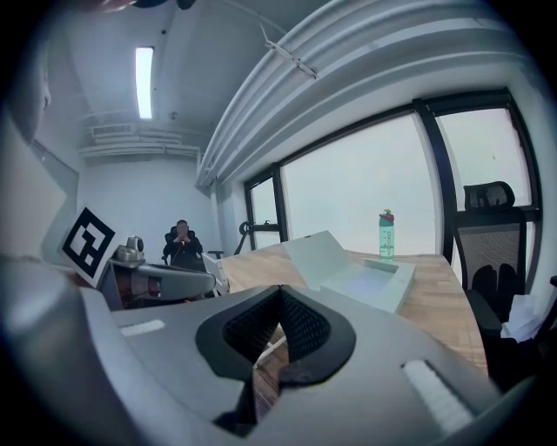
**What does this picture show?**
It shows a gripper's view of a wooden table with an open pale box and a bottle on it, in a bright room where a person is seated in the background.

**Quick one: depth of the point at (206, 138)? Write numbers in words.**
two hundred fifty-two centimetres

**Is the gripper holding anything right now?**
No, the gripper doesn't appear to be holding anything.

**does the point at (200, 197) exceed 600 centimetres in distance from the camera
Answer yes or no.**
no

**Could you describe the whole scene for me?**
This is a wide, fisheye view of an office-like room with white walls, large dark-framed windows and pipes along the ceiling. A wooden table holds an open pale box and a clear greenish bottle with a red cap, and a black mesh chair stands to the right. In the background a person in dark clothes sits in a chair, while the grey gripper fills the foreground.

**is the camera less than 80 centimetres away from the point near (357, 274)
Answer yes or no.**
yes

